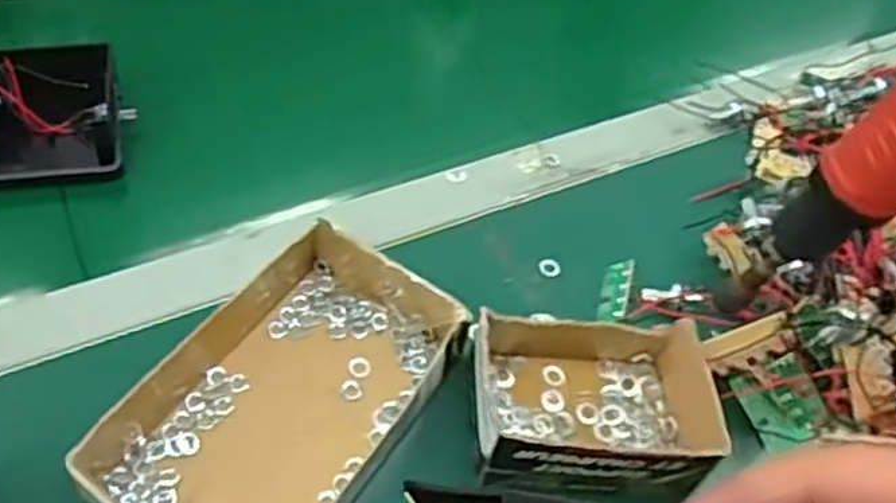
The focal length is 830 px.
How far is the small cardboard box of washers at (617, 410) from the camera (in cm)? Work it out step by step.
Endpoints: (475, 402), (722, 404)
True size ≈ 11.9 cm
Size in the image = sqrt((722 - 475)^2 + (404 - 402)^2) = 247 px
Distance = focal length * true size / size in the image = 830 * 11.9 / 247 = 40.0 cm
